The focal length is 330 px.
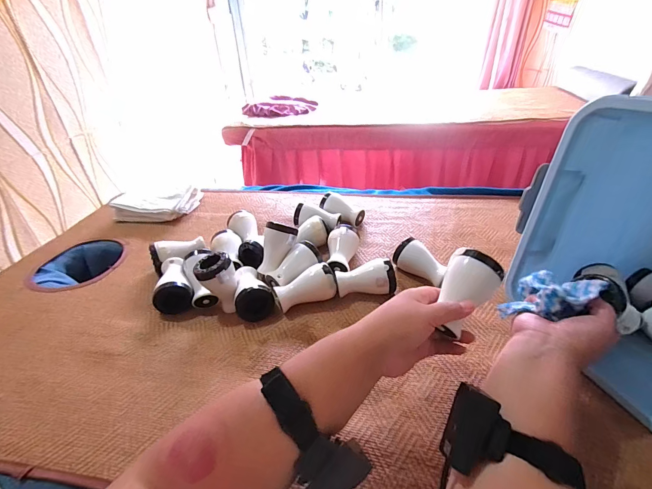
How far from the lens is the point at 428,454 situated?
358 millimetres

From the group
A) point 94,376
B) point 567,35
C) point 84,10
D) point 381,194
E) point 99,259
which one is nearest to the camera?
point 94,376

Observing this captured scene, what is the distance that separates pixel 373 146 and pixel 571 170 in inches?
36.16

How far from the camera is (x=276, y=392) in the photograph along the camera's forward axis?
0.30 metres

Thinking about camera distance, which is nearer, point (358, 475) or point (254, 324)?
point (358, 475)

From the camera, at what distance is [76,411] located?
0.41m

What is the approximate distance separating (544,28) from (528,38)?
11.0 centimetres

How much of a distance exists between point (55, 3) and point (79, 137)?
0.49 meters

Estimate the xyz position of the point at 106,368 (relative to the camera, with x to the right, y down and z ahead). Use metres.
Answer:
(-0.297, 0.167, 0.456)

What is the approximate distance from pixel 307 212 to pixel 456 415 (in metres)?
0.46

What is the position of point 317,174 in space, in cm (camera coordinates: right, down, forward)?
(-3.4, -29.8, 137.8)

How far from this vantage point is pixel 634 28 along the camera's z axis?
1.44 m

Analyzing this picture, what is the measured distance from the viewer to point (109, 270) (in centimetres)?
63.6

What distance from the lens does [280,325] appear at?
0.50 meters

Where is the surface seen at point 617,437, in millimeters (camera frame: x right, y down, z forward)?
(306, 201, 350)

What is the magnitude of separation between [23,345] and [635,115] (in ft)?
2.93

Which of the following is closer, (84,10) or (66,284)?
(66,284)

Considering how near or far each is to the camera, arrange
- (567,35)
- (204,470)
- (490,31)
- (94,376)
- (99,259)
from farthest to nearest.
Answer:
(490,31)
(567,35)
(99,259)
(94,376)
(204,470)

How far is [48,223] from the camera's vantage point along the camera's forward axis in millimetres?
1223

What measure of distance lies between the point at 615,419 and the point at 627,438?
0.065ft

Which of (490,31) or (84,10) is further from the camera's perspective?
(490,31)

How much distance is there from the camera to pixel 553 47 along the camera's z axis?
1.84 m

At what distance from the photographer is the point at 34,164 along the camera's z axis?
117.3cm
